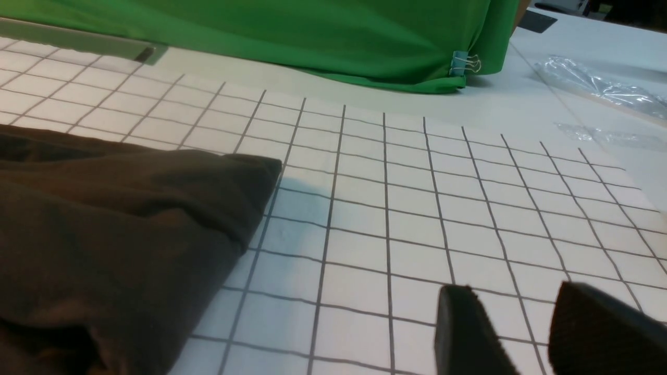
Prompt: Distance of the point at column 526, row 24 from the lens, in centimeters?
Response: 104.6 cm

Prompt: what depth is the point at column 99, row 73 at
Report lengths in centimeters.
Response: 53.0 cm

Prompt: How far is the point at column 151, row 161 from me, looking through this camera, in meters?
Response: 0.333 m

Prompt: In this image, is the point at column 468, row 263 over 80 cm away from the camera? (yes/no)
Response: no

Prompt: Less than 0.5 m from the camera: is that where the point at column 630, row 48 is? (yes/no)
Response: no

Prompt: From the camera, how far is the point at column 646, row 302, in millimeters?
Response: 352 mm

